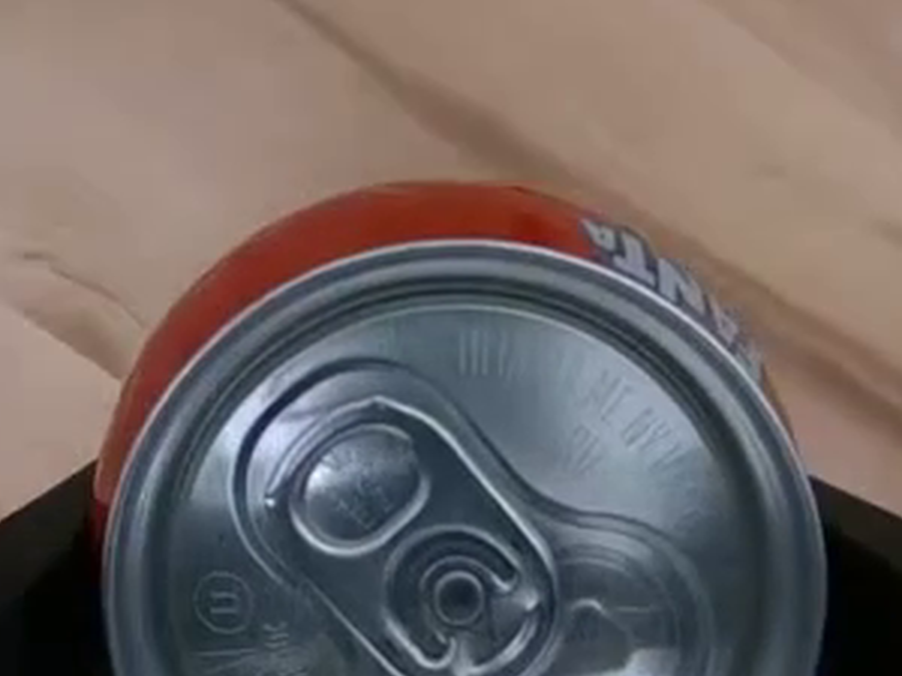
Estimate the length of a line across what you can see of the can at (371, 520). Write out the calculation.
Actual size ≈ 5.5 cm
Edges: (103, 522), (816, 517)
Apparent size = √((816 − 103)² + (522 − 517)²) = 713 px
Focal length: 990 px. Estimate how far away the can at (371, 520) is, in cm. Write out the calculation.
Distance from the camera = focal length × actual size / apparent size = 990 × 5.5 / 713 = 7.6 cm
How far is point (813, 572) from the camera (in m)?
0.08
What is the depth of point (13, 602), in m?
0.07
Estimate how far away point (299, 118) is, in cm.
21.1
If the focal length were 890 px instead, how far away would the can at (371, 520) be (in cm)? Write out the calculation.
Distance from the camera = focal length × actual size / apparent size = 890 × 5.5 / 713 = 6.9 cm
